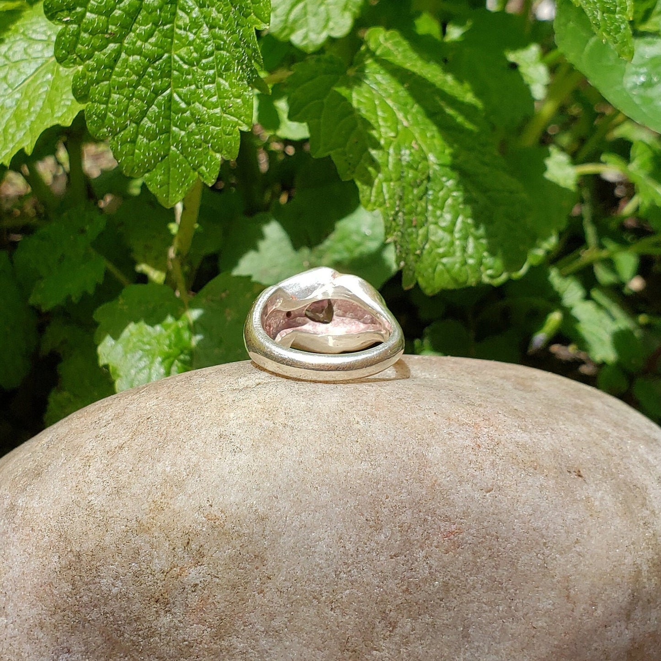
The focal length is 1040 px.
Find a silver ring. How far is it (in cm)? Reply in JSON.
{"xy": [322, 328], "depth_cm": 15.7}
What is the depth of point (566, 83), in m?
0.195
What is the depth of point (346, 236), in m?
0.181
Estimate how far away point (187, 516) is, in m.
0.126
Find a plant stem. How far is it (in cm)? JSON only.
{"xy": [184, 239], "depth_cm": 17.0}
